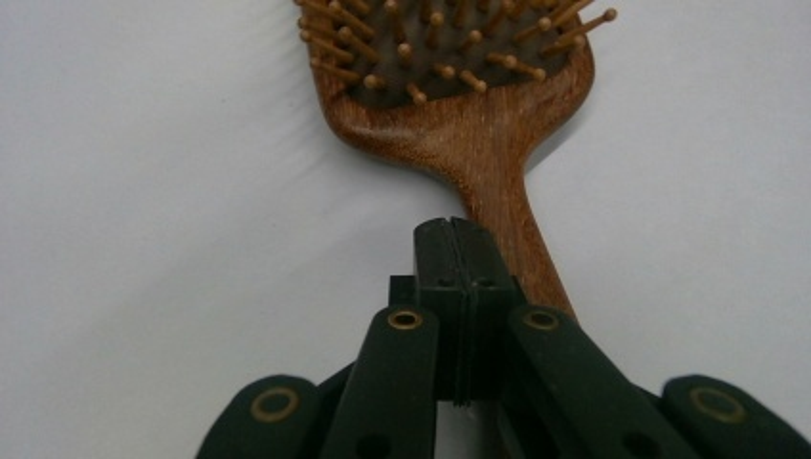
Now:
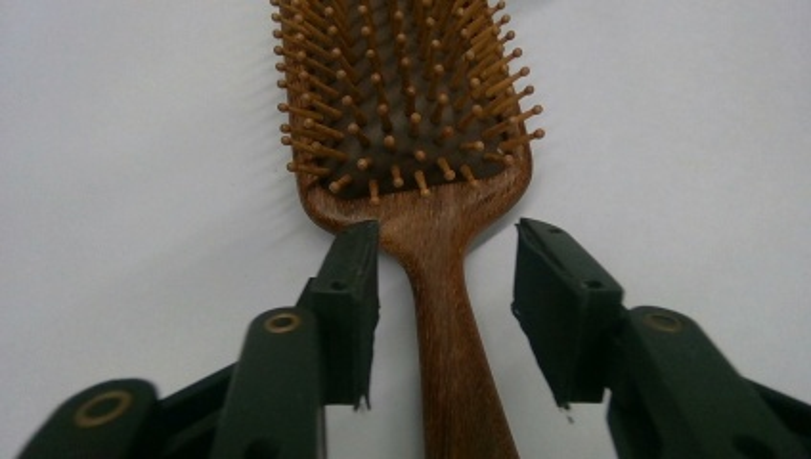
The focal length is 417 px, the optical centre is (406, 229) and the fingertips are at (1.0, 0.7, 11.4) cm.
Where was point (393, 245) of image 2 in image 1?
[439, 159]
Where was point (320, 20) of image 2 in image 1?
out of view
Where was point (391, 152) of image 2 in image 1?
[431, 48]
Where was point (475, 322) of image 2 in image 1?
[543, 240]
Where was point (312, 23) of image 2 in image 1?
out of view
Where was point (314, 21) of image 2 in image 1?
out of view
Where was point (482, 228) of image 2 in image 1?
[544, 136]
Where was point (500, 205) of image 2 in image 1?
[561, 109]
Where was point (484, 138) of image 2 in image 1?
[541, 28]
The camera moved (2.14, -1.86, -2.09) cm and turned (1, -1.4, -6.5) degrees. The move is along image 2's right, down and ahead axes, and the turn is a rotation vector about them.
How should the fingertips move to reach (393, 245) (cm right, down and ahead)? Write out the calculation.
In image 1: (439, 159)
Lens distortion: small
Corrected for the turn = (439, 159) rotated by (-1, 1.4, 6.5) degrees = (456, 171)
Parallax in y = 171 - 245 = -74 px
Pixels from centre = 171 - 229 = -58 px
Depth = (focal length * move down - pixels from centre * move ahead) / parallax = (417 * (-1.86) - (-58) * (-2.09)) / (-74) = (-775.62 - 121.22) / (-74) = -896.84 / (-74) = 12.1 cm
Right of the camera = (x - centre x) * depth / focal length = (393 - 406) * 12.1 / 417 = -0.4 cm
Down from the camera = (y - centre y) * depth / focal length = (245 - 229) * 12.1 / 417 = 0.5 cm
Offset = (right, down, depth) - fingertips = (-0.4, 0.5, 12.1) - (1.0, 0.7, 11.4) = (-1.4, -0.2, 0.7) cm
Between the fingers? maybe
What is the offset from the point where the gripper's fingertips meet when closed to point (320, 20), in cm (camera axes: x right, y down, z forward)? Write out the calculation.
In image 1: out of view, so can't triangulate
Estimated depth ≈ 12.7 cm
Right of the camera = (x - centre x) * depth / focal length = (320 - 406) * 12.7 / 417 = -2.6 cm
Down from the camera = (y - centre y) * depth / focal length = (20 - 229) * 12.7 / 417 = -6.4 cm
Offset = (right, down, depth) - fingertips = (-2.6, -6.4, 12.7) - (1.0, 0.7, 11.4) = (-3.6, -7.1, 1.3) cm
Between the fingers? no
